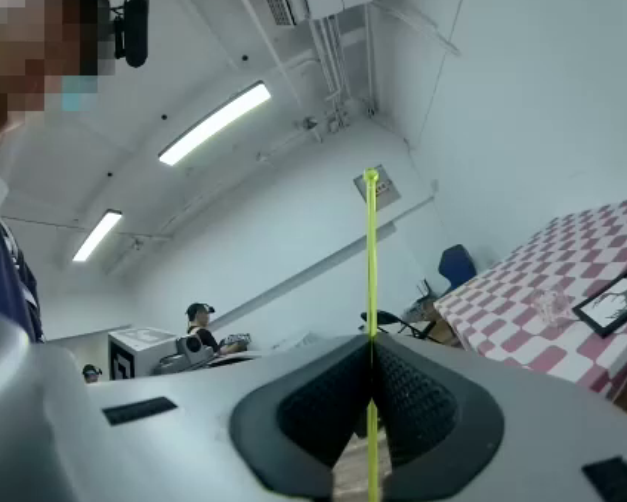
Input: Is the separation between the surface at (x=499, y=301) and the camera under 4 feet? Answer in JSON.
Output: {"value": true}
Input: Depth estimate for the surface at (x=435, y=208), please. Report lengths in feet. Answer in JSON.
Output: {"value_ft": 8.8}
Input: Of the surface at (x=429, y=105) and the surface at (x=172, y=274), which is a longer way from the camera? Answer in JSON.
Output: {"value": "surface at (x=172, y=274)"}
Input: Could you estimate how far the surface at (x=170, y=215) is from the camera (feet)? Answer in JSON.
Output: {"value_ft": 11.4}
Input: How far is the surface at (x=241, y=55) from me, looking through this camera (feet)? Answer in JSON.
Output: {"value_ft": 5.7}
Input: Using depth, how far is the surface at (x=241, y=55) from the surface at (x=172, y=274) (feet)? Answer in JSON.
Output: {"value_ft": 11.7}
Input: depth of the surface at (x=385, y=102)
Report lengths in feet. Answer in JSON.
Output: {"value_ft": 8.3}
